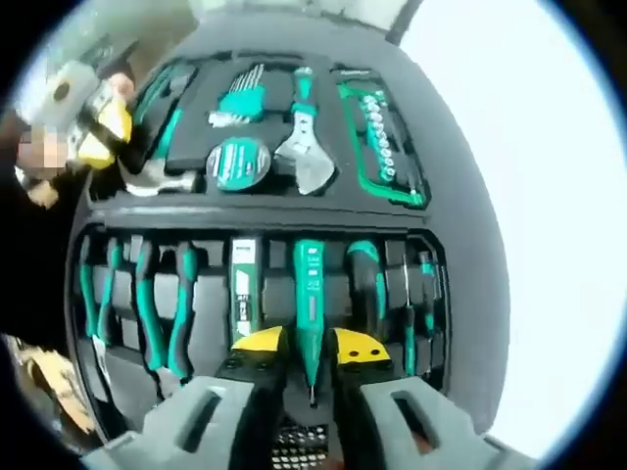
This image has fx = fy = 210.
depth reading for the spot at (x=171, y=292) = 13 cm
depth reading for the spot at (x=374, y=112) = 22 cm
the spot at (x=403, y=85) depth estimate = 31 cm
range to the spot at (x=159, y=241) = 13 cm
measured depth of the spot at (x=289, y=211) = 16 cm
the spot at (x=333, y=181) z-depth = 17 cm
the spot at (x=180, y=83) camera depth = 18 cm
